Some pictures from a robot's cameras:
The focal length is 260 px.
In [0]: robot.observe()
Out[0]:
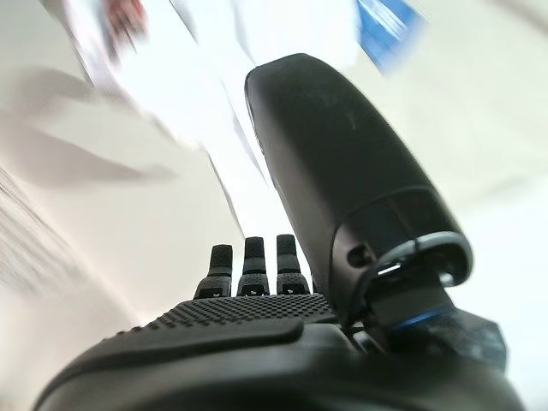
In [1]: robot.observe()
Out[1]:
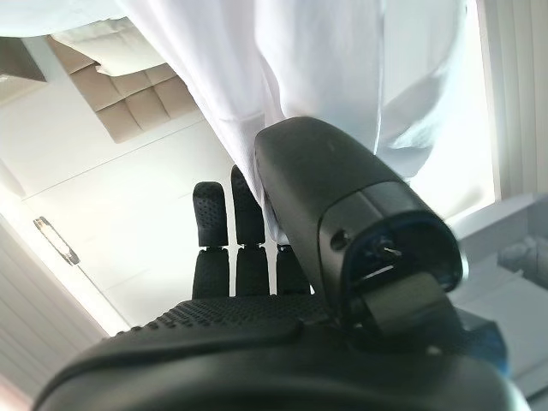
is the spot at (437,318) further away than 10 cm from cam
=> No
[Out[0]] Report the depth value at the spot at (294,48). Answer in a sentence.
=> From the look of it, the spot at (294,48) is 35.7 cm from the camera.
